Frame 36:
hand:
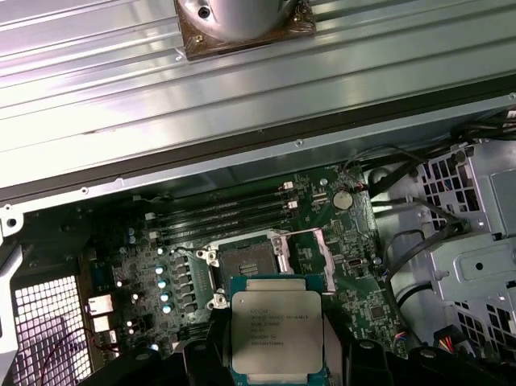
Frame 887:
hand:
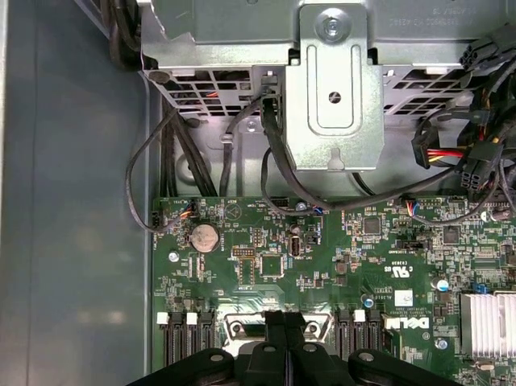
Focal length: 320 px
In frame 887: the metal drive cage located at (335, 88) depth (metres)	0.156
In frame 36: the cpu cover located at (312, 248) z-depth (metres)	0.340
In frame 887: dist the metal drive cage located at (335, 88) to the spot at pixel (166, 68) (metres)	0.086
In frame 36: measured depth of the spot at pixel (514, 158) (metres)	0.261
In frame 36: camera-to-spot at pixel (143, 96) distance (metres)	0.386
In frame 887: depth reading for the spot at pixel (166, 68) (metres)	0.161
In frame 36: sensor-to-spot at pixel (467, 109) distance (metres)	0.199
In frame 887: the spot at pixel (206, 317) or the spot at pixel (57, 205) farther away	spot at pixel (206, 317)
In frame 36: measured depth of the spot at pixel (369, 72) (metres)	0.380
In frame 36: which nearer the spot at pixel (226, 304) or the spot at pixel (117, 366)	spot at pixel (117, 366)
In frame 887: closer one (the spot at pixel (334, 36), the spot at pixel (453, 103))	spot at pixel (334, 36)
